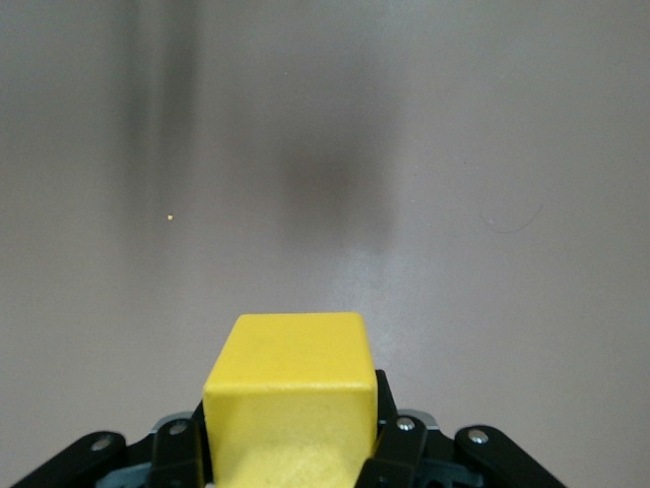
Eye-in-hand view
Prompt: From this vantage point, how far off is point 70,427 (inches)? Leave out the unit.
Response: 15.4

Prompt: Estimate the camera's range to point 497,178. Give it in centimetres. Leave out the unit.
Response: 35.0

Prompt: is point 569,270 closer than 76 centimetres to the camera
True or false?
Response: true

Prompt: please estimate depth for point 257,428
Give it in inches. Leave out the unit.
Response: 4.3

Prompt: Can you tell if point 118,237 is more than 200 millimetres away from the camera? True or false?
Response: true

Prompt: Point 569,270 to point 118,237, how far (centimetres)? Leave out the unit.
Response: 42.0

